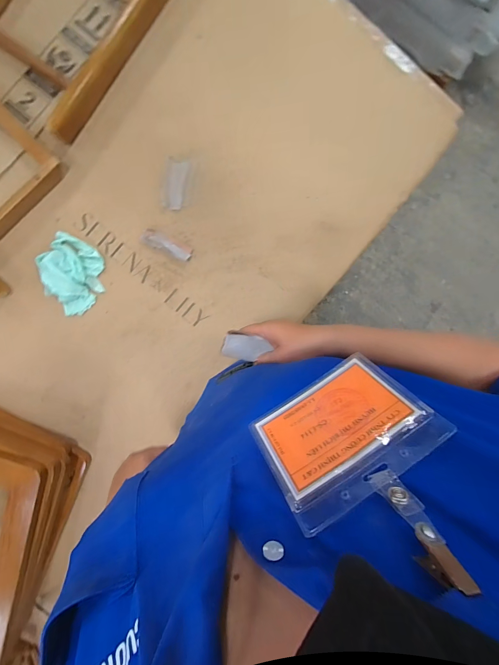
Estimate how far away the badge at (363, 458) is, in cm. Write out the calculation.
Endpoints: (350, 357), (470, 597)
Actual size ≈ 15.6 cm
Size in pixels = sqrt((470 - 350)^2 + (597 - 357)^2) = 268 px
Focal length ≈ 310 px
Depth = focal length * actual size / size in pixels = 310 * 15.6 / 268 = 18.0 cm
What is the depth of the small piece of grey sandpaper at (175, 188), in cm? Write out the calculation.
Endpoints: (181, 159), (170, 211)
Actual size ≈ 12.2 cm
Size in pixels = sqrt((181 - 170)^2 + (211 - 159)^2) = 53 px
Depth = focal length * actual size / size in pixels = 310 * 12.2 / 53 = 71.4 cm
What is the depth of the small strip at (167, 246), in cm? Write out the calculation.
Endpoints: (144, 234), (190, 258)
Actual size ≈ 12.3 cm
Size in pixels = sqrt((190 - 144)^2 + (258 - 234)^2) = 52 px
Depth = focal length * actual size / size in pixels = 310 * 12.3 / 52 = 73.3 cm
